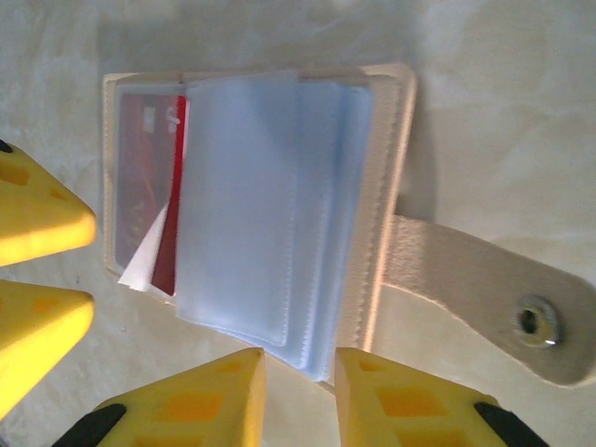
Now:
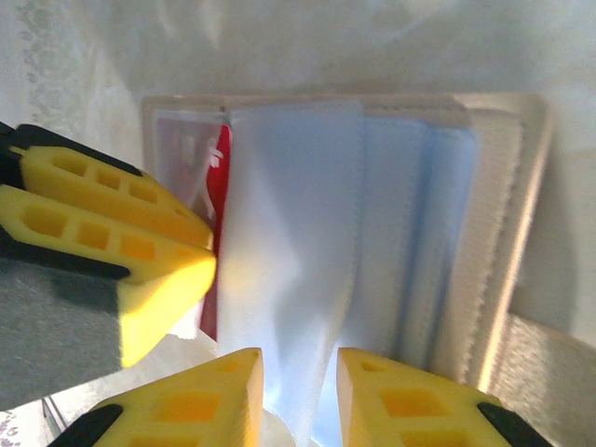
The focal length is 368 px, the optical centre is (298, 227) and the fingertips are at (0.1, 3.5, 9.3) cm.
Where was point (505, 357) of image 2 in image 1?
[395, 246]
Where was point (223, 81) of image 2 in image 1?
[182, 57]
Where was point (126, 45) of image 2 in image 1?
[82, 17]
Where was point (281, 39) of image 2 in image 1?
[235, 25]
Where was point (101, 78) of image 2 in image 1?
[49, 47]
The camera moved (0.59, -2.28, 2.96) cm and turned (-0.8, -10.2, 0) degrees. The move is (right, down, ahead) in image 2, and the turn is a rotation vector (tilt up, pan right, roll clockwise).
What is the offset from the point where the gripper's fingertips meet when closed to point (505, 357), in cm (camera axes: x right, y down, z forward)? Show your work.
Same point in image 1: (395, 246)
Lens distortion: small
Without the rotation = (395, 246) rotated by (0.8, 10.2, 0) degrees = (469, 242)
Parallax in y = 242 - 357 = -115 px
Pixels from centre = 242 - 227 = 15 px
Depth = (focal length · move down - pixels from centre · move ahead) / parallax = (368 · (-2.28) - 15 · 2.96) / (-115) = (-839.04 - 44.4) / (-115) = -883.44 / (-115) = 7.7 cm
Right of the camera = (x - centre x) · depth / focal length = (505 - 298) · 7.7 / 368 = 4.3 cm
Down from the camera = (y - centre y) · depth / focal length = (357 - 227) · 7.7 / 368 = 2.7 cm
From the fingertips = (right, down, depth) - fingertips = (4.3, 2.7, 7.7) - (0.1, 3.5, 9.3) = (4.2, -0.8, -1.6) cm
Would closing now pinch that exact spot? maybe
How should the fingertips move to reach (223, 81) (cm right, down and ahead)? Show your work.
Same point in image 1: (182, 57)
Lens distortion: small
Without the rotation = (182, 57) rotated by (0.8, 10.2, 0) degrees = (250, 57)
Parallax in x = 250 - 223 = 27 px
Pixels from centre = 250 - 298 = -48 px
Depth = (focal length · move right - pixels from centre · move ahead) / parallax = (368 · 0.59 - (-48) · 2.96) / 27 = (217.12 - (-142.08)) / 27 = 359.2 / 27 = 13.3 cm
Right of the camera = (x - centre x) · depth / focal length = (223 - 298) · 13.3 / 368 = -2.7 cm
Down from the camera = (y - centre y) · depth / focal length = (81 - 227) · 13.3 / 368 = -5.3 cm
From the fingertips = (right, down, depth) - fingertips = (-2.7, -5.3, 13.3) - (0.1, 3.5, 9.3) = (-2.8, -8.8, 4.0) cm
Would closing now pinch that exact spot? no
